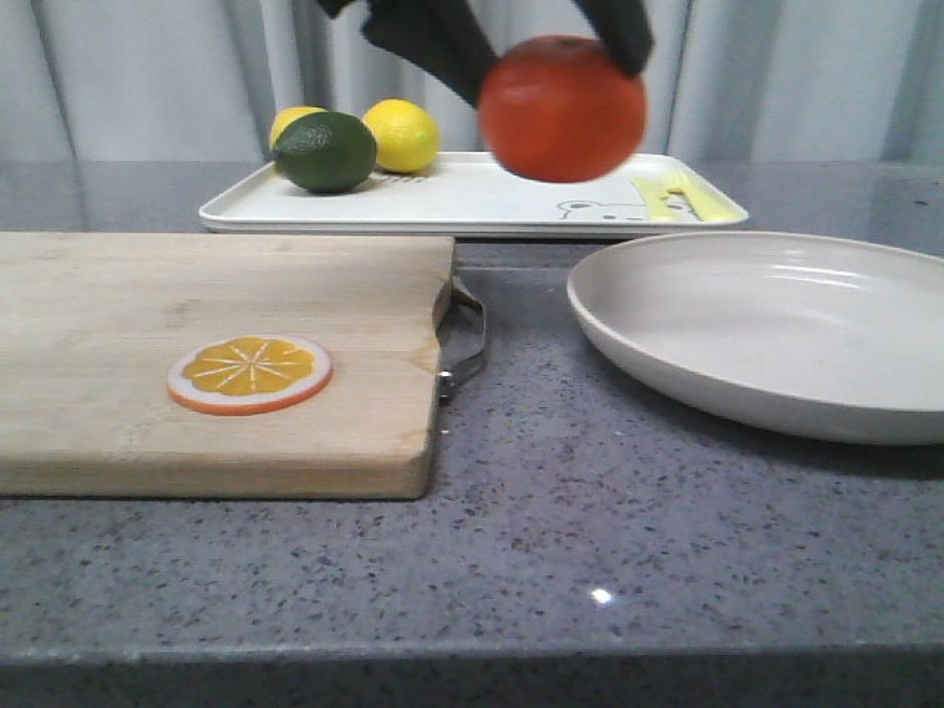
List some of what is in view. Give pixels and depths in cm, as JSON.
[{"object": "green lime", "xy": [316, 152], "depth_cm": 56.5}]
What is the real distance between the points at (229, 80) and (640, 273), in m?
0.531
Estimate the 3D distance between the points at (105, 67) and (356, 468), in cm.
70.1
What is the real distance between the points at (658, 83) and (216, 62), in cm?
44.1
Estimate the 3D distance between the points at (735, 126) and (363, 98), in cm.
40.1
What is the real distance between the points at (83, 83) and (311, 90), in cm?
23.4
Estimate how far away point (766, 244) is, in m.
0.395
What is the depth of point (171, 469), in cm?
22.1
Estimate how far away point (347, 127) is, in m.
0.583
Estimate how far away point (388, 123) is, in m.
0.643
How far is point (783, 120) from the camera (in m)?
0.796
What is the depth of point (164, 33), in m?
0.700
